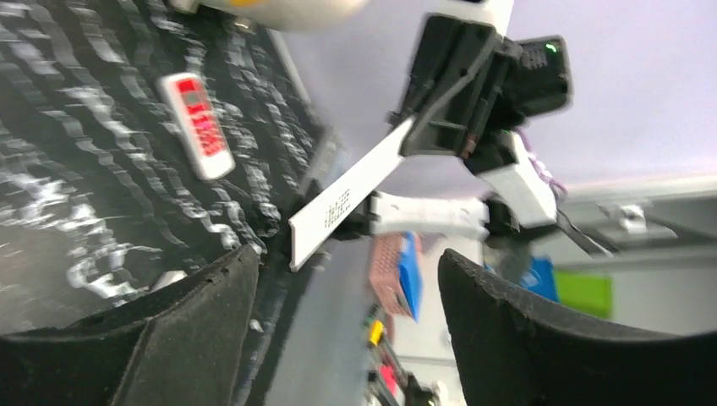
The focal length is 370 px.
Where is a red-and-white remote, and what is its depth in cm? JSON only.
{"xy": [183, 89], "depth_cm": 44.5}
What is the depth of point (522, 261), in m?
1.05
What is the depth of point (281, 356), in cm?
59.4
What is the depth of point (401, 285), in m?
1.00
